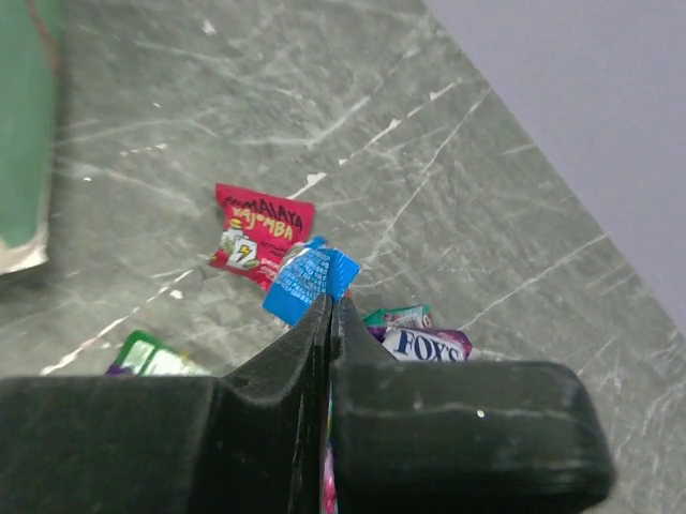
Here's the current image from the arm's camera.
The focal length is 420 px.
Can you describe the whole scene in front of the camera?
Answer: Several small, colorful wrapped packets lie on a grey marble-patterned surface with white veins. Black gripper fingers reach in from the bottom, close to a blue packet. Part of a green object is visible at the left edge, and a plain pale grey-purple area fills the upper right corner.
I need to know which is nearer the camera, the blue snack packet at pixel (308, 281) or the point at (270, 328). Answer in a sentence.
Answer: The nearer one is the blue snack packet at pixel (308, 281).
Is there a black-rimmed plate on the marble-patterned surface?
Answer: No, there is no plate in view.
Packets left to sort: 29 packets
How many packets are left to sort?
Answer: There are 29 packets left to sort.
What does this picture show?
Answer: It shows a black gripper over a few small, colorful wrapped packets on a grey marble-patterned surface.
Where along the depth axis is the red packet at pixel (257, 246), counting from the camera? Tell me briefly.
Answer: 339 millimeters.
